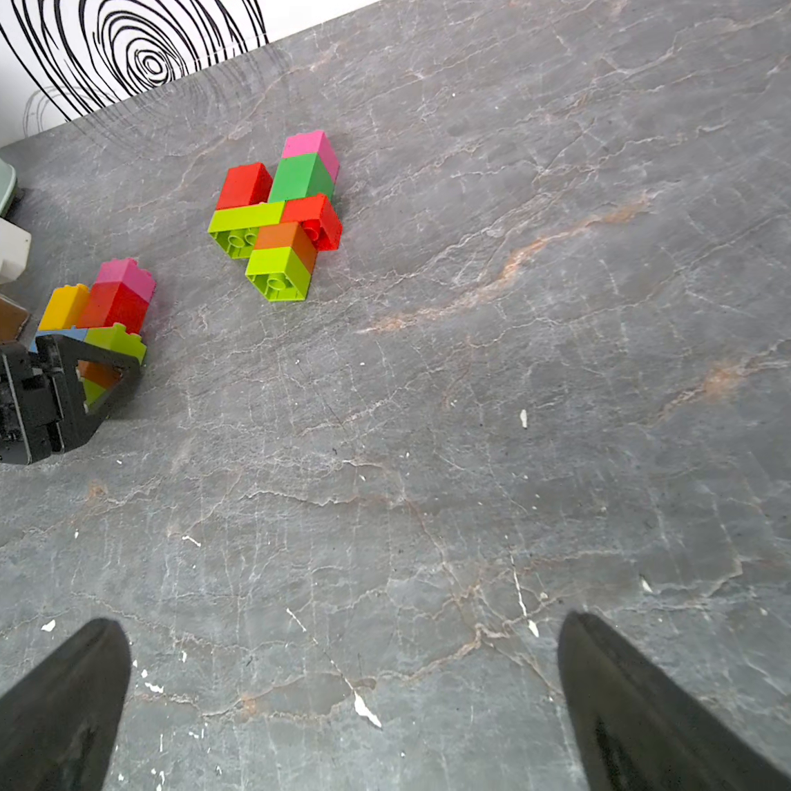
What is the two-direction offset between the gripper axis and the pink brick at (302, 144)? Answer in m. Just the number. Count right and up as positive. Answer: (-0.032, 0.077)
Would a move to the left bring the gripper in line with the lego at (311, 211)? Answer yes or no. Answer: Yes
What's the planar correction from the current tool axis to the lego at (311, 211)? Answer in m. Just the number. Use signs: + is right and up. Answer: (-0.023, 0.041)
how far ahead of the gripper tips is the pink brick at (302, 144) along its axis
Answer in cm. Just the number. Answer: 31.4
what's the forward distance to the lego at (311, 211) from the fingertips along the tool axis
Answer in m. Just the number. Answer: 0.261
